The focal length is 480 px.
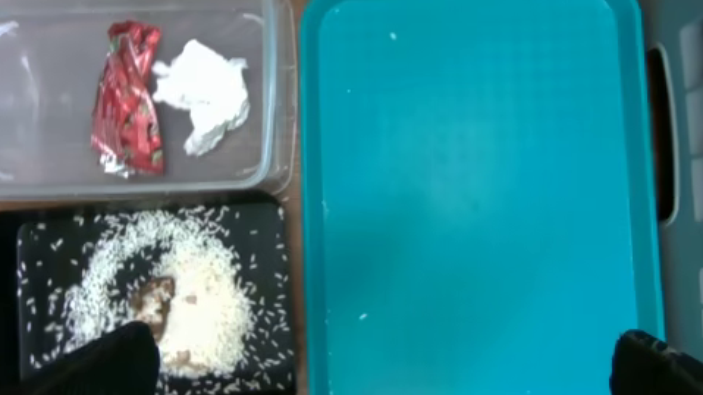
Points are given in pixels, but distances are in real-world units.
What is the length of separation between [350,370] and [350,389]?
0.017 metres

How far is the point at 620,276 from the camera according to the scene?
405 mm

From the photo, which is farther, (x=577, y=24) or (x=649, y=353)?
(x=577, y=24)

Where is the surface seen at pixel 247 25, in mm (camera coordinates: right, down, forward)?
(-95, -158, 442)

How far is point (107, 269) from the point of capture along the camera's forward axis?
44.9 centimetres

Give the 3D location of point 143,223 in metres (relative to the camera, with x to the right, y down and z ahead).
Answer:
(-0.187, 0.024, 0.446)

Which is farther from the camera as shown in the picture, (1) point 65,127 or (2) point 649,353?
(1) point 65,127

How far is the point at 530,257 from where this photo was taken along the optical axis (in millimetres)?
414

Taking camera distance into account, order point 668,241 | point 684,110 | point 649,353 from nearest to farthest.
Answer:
point 649,353 → point 684,110 → point 668,241

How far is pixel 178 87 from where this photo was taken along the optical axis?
0.429 m

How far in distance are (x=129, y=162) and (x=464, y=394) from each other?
1.166 feet

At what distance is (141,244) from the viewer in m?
0.447

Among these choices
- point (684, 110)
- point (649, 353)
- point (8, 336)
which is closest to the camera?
point (649, 353)

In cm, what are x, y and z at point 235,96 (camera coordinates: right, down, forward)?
(-9.9, -8.7, 41.6)

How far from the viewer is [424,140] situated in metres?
0.425

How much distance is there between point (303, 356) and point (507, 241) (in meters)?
0.206

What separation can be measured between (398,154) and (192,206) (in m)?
0.191

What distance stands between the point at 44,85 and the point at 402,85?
33.3 centimetres

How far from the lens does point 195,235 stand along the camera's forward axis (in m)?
0.442

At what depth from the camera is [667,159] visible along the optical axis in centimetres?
39.0

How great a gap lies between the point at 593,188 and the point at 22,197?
1.696 feet

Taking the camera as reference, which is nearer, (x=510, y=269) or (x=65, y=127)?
(x=510, y=269)

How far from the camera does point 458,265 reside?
42.0 centimetres
